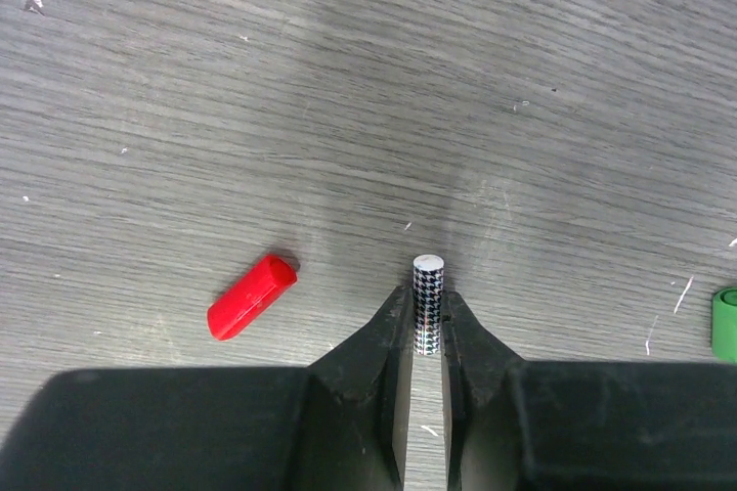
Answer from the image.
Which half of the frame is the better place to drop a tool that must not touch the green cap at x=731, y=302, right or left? left
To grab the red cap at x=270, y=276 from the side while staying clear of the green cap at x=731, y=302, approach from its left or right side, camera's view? left
